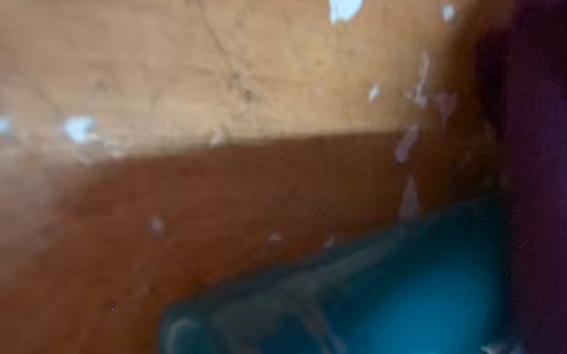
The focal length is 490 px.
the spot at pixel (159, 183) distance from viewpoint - 7.1 cm
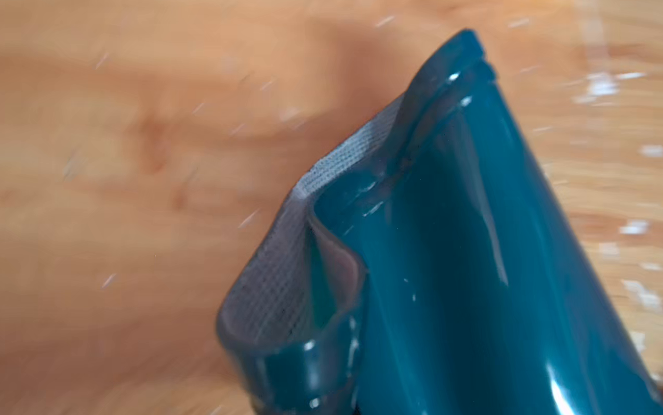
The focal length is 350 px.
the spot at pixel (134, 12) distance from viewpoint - 17.4 cm
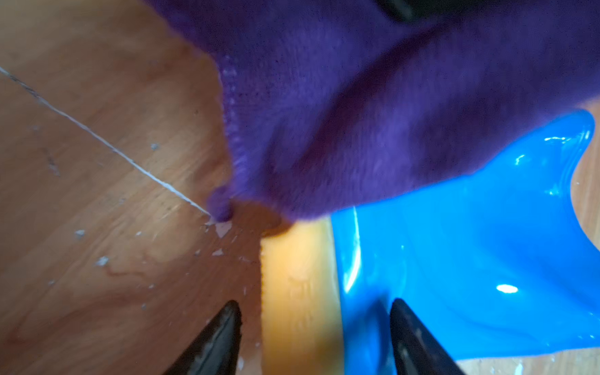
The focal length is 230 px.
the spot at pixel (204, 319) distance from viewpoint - 12.2 cm
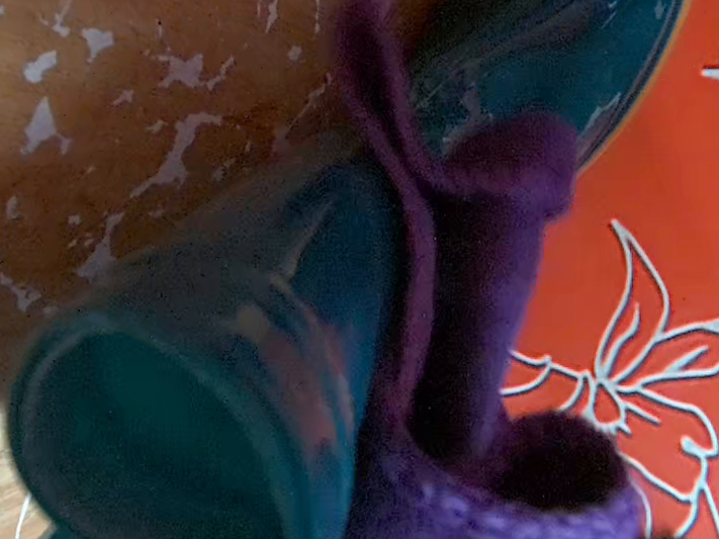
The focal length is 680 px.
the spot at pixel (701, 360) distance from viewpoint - 71.7 cm
